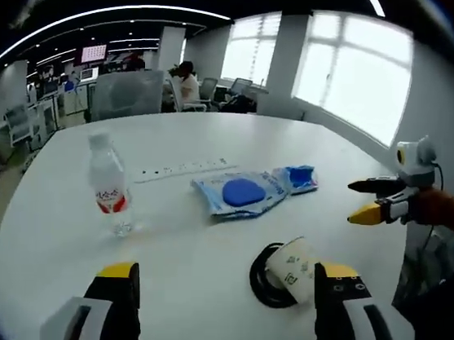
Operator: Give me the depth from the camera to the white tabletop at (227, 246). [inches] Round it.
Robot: 11 inches
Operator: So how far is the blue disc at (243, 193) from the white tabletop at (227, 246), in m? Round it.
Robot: 0.13 metres
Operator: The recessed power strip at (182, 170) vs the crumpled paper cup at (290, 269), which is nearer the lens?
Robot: the crumpled paper cup
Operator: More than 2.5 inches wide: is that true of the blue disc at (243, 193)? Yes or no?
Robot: yes
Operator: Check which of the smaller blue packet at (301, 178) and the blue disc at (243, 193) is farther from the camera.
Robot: the smaller blue packet
